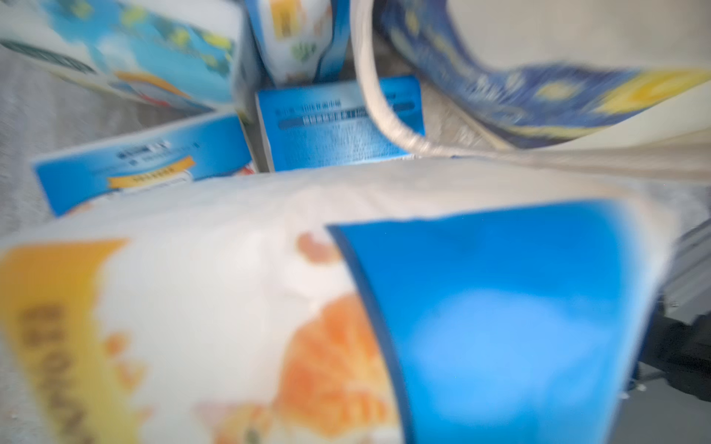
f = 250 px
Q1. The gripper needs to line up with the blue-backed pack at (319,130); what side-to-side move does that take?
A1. 24 mm left

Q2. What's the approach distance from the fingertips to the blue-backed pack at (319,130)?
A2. 144 mm

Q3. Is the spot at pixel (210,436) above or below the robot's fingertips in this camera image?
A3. Below

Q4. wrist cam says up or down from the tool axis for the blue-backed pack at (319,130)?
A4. Up

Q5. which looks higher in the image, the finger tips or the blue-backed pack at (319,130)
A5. The blue-backed pack at (319,130)

